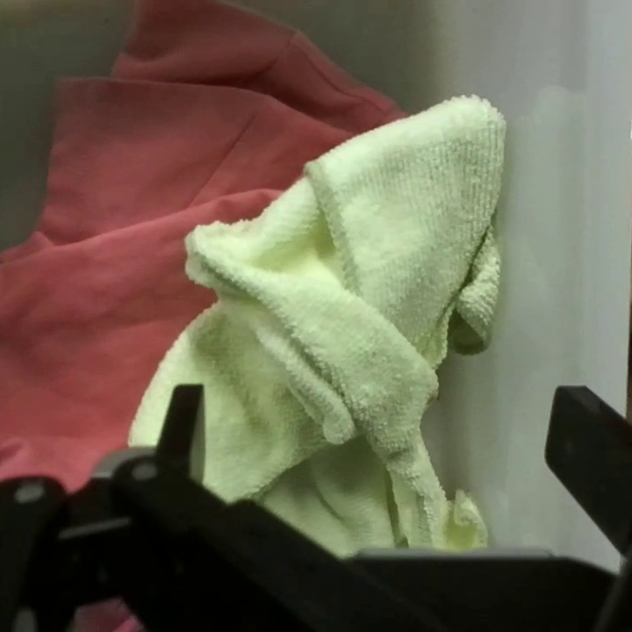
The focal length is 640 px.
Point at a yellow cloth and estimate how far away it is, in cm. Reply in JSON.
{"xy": [369, 298], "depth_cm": 21.3}
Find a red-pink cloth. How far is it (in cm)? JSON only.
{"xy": [45, 351], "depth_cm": 26.1}
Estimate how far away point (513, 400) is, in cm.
25.0
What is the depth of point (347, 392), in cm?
21.3
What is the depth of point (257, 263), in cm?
20.9
